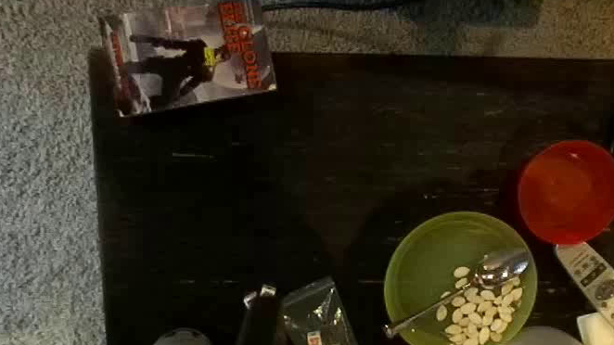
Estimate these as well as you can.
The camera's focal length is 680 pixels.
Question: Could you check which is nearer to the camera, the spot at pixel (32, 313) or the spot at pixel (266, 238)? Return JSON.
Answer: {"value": "spot at pixel (266, 238)"}

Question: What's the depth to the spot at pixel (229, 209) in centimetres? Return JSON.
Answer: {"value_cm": 81.3}

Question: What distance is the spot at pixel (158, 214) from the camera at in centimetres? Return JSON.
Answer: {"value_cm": 81.8}

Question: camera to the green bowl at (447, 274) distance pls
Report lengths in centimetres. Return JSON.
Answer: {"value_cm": 80.0}

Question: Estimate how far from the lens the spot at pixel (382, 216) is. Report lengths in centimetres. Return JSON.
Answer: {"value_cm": 80.8}

